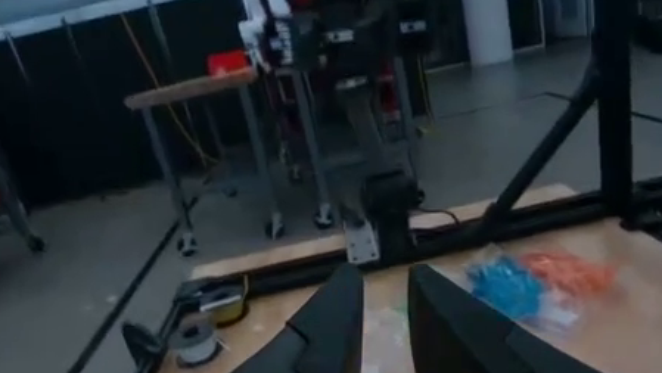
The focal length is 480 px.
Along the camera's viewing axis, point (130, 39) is 14.6 feet out.
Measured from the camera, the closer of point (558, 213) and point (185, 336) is point (185, 336).
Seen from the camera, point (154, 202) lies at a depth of 14.2 feet.
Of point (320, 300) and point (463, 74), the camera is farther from point (463, 74).
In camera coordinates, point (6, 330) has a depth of 8.4 feet.
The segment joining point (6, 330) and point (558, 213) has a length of 9.4 feet.
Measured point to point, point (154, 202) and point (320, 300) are 14.9 feet apart.
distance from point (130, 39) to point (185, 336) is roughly 14.4 feet
